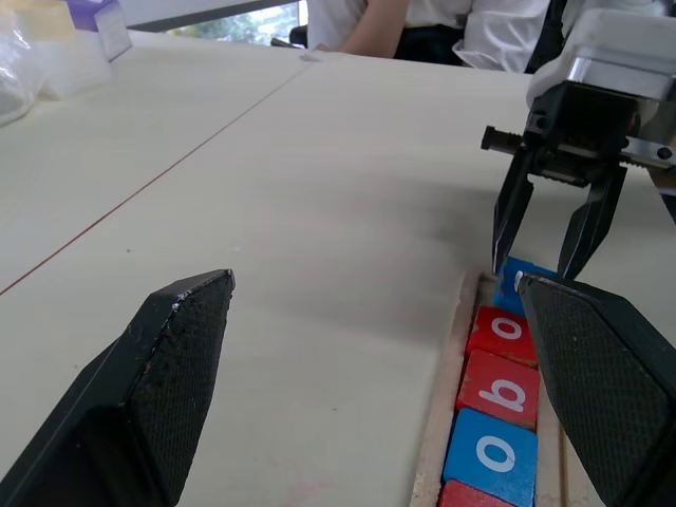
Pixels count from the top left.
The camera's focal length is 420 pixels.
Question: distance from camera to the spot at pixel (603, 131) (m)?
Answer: 0.190 meters

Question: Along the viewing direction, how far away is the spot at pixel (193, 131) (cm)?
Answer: 40.1 centimeters

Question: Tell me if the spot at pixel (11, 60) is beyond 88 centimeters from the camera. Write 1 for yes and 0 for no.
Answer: 0

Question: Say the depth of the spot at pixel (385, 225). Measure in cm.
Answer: 28.3 centimeters

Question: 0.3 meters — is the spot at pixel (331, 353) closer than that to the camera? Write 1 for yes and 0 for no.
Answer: 1

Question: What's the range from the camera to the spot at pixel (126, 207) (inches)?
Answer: 11.7 inches

